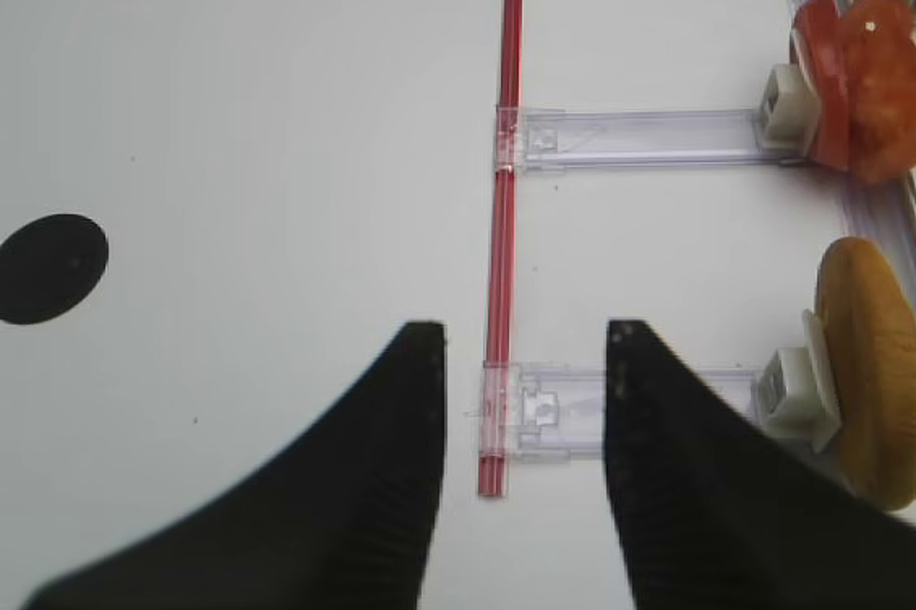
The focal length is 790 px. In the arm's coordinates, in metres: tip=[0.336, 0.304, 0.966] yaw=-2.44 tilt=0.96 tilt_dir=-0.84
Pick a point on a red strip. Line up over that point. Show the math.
Red strip: at (503, 247)
Where the gripper would land: (546, 581)
Offset right in the picture ~ -0.016 m
Offset up in the picture ~ 0.143 m
Picture right, in the arm's axes = (cos(yaw), sin(yaw)) = (cos(-2.44), sin(-2.44)) = (-0.764, -0.645)
Picture up, in the arm's axes = (-sin(yaw), cos(yaw)) = (0.645, -0.764)
Move = offset right * picture right + offset up * picture up = -0.016 * (-0.764, -0.645) + 0.143 * (0.645, -0.764) = (0.104, -0.099) m
Target = tip + move = (0.336, 0.304) + (0.104, -0.099) = (0.440, 0.205) m
Distance to move = sqrt(0.104**2 + (-0.099)**2) = 0.144 m
Already lined up (within 0.02 m)? 0.144 >= 0.02, so no
